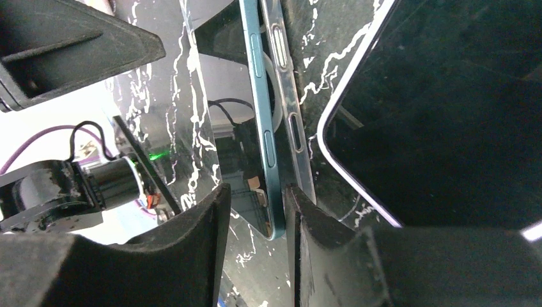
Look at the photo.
In 3D, how far are the fingertips from the phone near (228, 36), in millimetres? No need to be exact. Leave out the unit. 85
